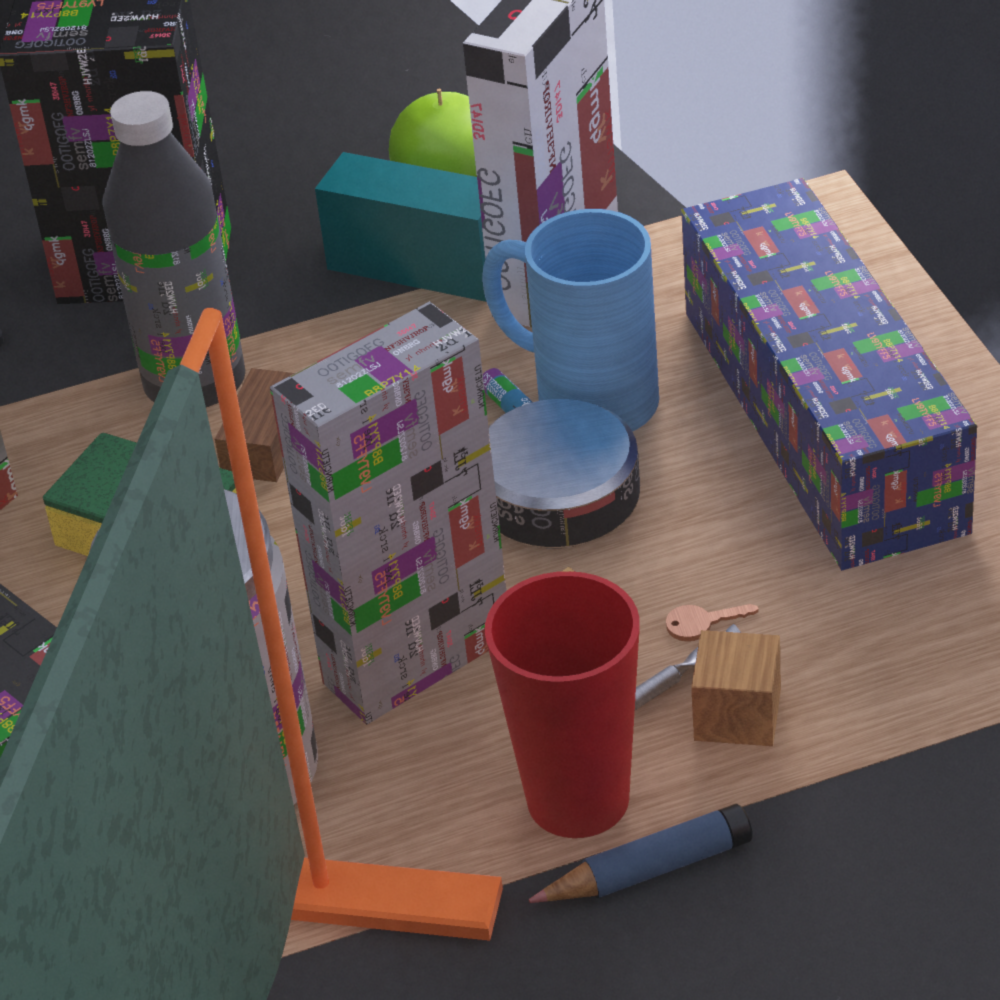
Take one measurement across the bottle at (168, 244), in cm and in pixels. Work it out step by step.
Physical size: about 5.7 cm
Edge pixels: (114, 255), (220, 234)
Size in pixels = sqrt((220 - 114)^2 + (255 - 234)^2) = 108 px
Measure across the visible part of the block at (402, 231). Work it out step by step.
Physical size: about 6.8 cm
Edge pixels: (393, 282), (415, 166)
Size in pixels = sqrt((415 - 393)^2 + (282 - 166)^2) = 118 px
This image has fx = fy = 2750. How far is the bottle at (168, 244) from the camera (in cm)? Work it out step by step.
Distance = focal length * physical size / size in pixels = 2750 * 5.7 / 108 = 145.1 cm
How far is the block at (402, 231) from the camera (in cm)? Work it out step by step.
Distance = focal length * physical size / size in pixels = 2750 * 6.8 / 118 = 158.5 cm
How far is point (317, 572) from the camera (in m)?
1.283
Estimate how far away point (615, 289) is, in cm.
140.4
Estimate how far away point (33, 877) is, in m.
0.862
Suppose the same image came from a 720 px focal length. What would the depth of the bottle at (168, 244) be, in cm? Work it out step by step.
Distance = focal length * physical size / size in pixels = 720 * 5.7 / 108 = 38.0 cm
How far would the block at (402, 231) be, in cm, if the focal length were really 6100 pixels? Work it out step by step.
Distance = focal length * physical size / size in pixels = 6100 * 6.8 / 118 = 351.5 cm
